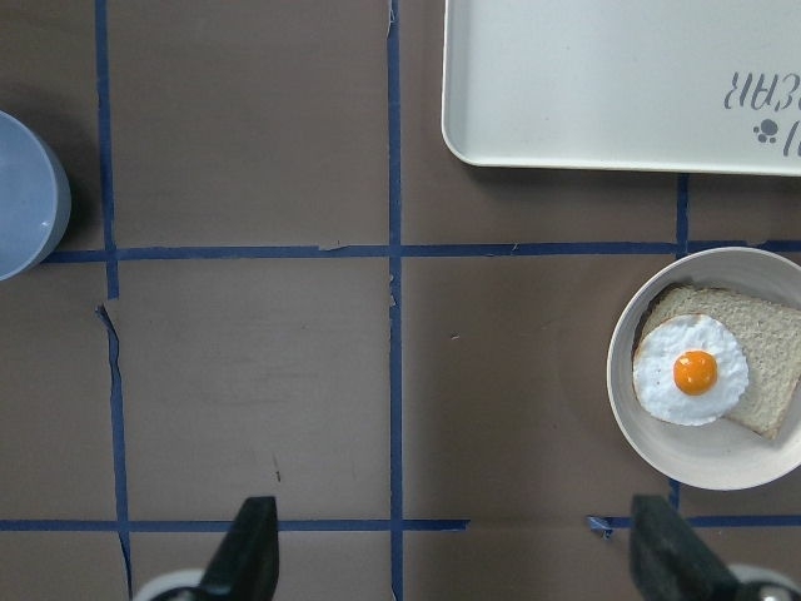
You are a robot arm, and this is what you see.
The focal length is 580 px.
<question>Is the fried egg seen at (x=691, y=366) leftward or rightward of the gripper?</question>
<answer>Right, judging by the image.</answer>
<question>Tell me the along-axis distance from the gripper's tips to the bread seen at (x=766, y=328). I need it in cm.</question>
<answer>Something like 32.0 cm.</answer>
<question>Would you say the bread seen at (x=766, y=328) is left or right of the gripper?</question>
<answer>Going by the photo, right.</answer>
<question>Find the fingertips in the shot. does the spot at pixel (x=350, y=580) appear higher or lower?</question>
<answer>In the shot, the spot at pixel (x=350, y=580) appears lower than the fingertips.</answer>
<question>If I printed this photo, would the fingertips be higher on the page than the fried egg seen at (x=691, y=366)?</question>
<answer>No.</answer>
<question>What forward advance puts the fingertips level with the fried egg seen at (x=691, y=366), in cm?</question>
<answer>30.5 cm from the fingertips.</answer>
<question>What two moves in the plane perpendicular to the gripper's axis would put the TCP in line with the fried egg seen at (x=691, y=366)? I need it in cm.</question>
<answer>The gripper should go 21.5 cm right and 2.8 cm down.</answer>
